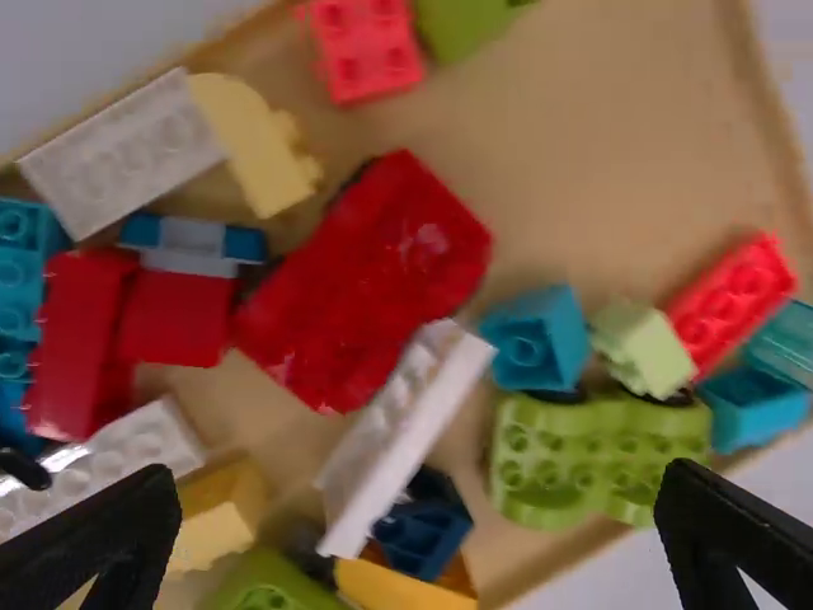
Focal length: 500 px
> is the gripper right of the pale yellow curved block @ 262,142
yep
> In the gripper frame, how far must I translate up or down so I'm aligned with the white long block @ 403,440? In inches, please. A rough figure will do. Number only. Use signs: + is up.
-2
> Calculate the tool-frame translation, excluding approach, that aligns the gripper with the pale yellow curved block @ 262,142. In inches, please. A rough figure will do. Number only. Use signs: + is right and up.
-2, 2
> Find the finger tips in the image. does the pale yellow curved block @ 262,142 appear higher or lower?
higher
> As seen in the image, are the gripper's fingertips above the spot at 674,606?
yep
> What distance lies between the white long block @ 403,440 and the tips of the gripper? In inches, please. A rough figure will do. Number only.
4
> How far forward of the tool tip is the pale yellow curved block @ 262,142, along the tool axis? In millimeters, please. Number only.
101
